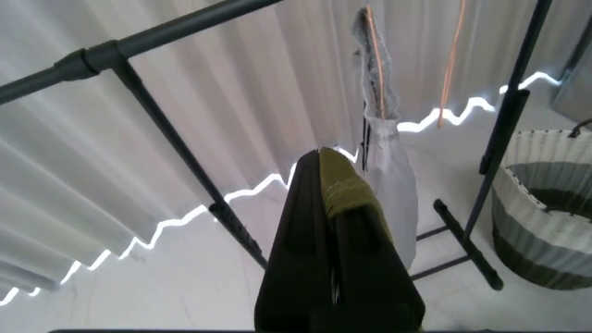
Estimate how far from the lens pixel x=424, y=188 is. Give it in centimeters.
138.9 centimeters
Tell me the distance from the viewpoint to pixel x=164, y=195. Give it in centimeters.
145.0 centimeters
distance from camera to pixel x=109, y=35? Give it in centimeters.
91.6 centimeters
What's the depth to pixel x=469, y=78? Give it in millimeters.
1473 millimeters
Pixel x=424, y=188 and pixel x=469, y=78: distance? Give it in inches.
23.8 inches
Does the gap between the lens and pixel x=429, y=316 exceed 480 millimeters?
Yes
